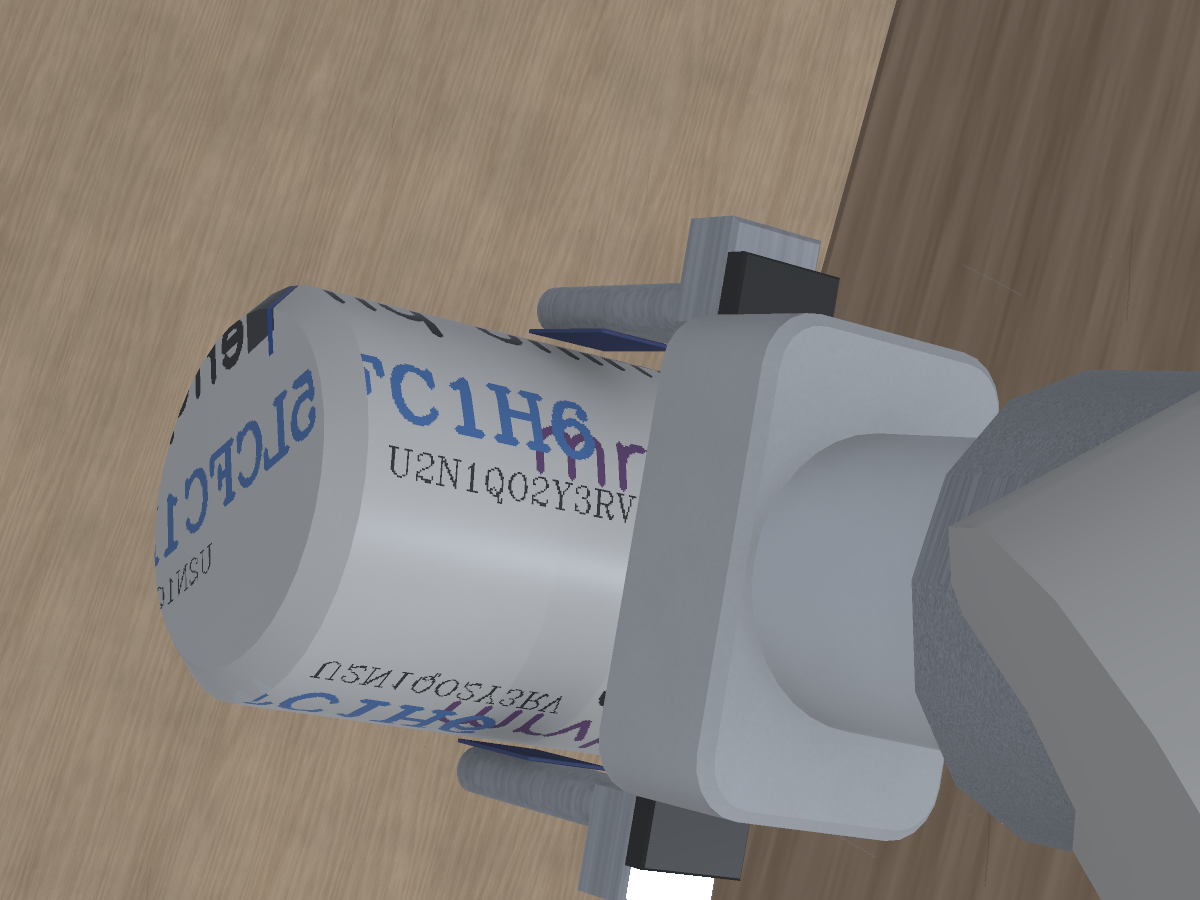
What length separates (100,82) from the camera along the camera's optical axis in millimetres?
1705

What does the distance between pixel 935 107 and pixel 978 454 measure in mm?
532

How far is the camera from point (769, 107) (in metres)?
1.680

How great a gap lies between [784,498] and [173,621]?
15.1 cm

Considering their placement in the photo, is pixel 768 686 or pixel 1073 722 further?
pixel 768 686

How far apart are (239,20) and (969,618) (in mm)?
1422

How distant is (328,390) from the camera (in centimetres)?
47.6

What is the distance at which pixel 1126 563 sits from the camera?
0.296 m

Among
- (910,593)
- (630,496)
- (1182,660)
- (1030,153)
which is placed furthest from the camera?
(1030,153)

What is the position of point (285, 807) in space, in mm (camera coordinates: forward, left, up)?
(1591, 196, -223)

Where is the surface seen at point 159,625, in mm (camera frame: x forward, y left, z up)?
(1621, 280, -111)

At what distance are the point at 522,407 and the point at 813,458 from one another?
8.9 centimetres

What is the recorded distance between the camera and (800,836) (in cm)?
83.0

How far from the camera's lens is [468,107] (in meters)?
1.689

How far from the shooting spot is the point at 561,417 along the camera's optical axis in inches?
19.69

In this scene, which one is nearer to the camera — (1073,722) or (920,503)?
(1073,722)

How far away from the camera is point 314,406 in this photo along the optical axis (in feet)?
1.566
